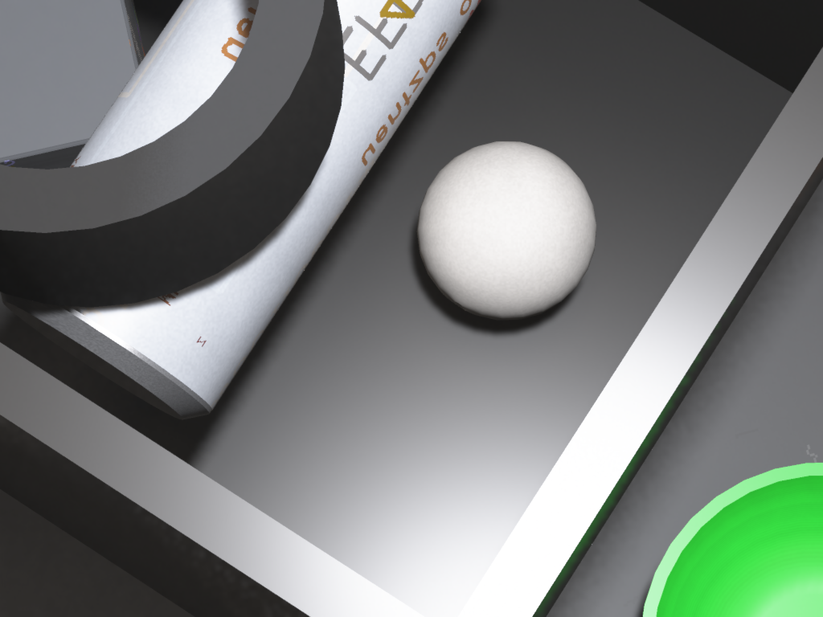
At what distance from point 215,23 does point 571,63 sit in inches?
5.52

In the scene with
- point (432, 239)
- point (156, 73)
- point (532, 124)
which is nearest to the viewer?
point (156, 73)

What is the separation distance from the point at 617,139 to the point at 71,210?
0.209 metres

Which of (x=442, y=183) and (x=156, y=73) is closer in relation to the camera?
(x=156, y=73)

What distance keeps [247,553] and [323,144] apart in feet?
0.436

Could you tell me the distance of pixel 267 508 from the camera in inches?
23.06

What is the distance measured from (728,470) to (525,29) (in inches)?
4.83

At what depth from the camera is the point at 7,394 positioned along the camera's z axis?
1.217 ft

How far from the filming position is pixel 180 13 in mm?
508

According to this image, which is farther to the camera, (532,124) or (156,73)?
(532,124)

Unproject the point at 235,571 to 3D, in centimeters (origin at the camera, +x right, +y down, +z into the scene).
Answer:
(-2.7, 4.0, 37.2)

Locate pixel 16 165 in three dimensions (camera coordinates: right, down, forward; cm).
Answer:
(-8.7, -3.2, 53.7)

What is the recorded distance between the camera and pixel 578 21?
615 millimetres

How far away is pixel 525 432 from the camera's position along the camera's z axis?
1.936 feet

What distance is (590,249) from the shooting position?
1.879 feet

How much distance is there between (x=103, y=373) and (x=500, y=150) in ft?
0.363

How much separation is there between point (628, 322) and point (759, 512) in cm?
5.9

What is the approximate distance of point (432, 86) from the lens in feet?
2.003

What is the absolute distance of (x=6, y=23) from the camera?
21.20 inches

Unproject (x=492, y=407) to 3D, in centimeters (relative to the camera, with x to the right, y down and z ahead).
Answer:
(2.0, 2.4, 59.2)

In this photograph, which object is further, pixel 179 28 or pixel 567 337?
pixel 567 337

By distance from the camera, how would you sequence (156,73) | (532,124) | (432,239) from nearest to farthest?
(156,73), (432,239), (532,124)

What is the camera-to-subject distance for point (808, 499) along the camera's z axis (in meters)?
0.572
